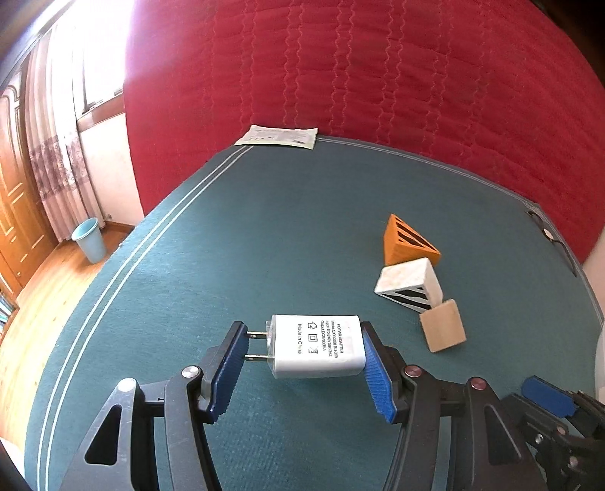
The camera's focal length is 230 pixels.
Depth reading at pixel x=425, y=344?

I'd say 5.6 in.

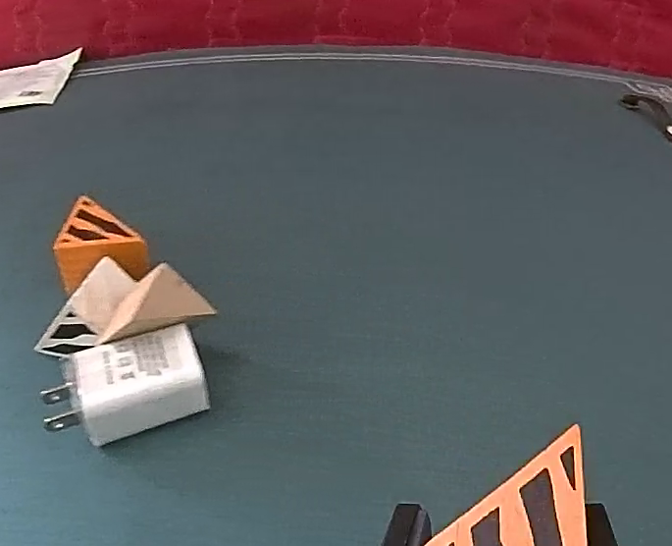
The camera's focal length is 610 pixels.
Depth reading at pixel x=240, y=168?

I'd say 13.7 in.

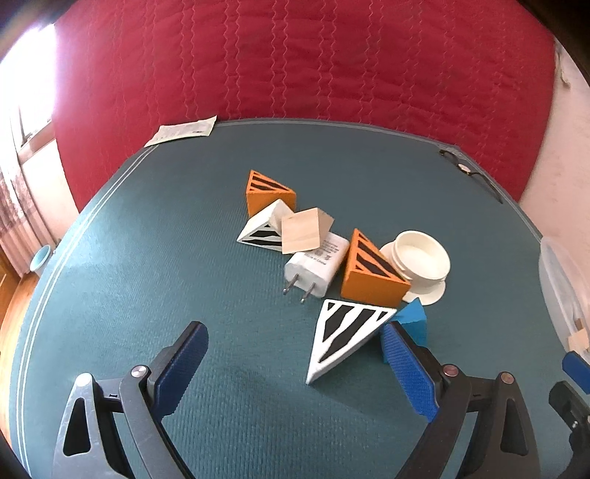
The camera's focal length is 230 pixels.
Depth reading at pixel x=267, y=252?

I'd say 7.0 in.

